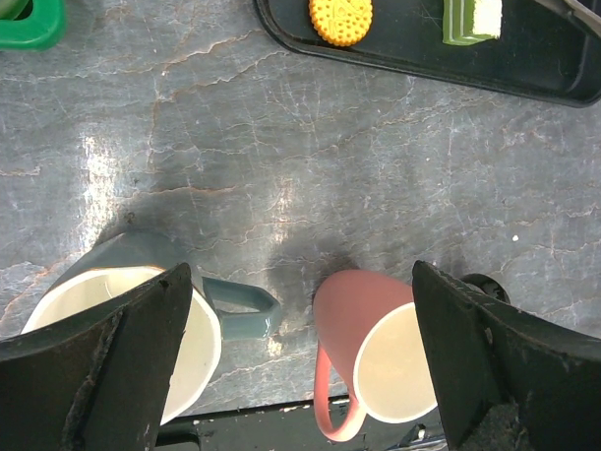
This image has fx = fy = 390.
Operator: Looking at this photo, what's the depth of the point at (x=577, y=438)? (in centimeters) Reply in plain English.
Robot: Somewhere near 6.1 centimeters.
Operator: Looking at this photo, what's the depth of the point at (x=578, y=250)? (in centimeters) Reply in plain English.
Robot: Somewhere near 41.7 centimeters.
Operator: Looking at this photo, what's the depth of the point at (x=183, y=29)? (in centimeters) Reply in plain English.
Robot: Somewhere near 25.5 centimeters.
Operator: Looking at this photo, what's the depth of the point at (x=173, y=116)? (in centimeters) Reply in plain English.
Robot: Somewhere near 26.3 centimeters.
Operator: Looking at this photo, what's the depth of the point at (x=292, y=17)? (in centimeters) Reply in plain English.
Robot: Somewhere near 27.3 centimeters.
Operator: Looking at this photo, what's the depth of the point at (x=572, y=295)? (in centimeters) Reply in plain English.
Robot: Somewhere near 42.8 centimeters.
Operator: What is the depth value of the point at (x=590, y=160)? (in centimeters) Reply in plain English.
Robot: It's about 39.7 centimeters away.
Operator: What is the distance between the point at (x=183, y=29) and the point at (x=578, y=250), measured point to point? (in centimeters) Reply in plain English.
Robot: approx 44.6 centimeters
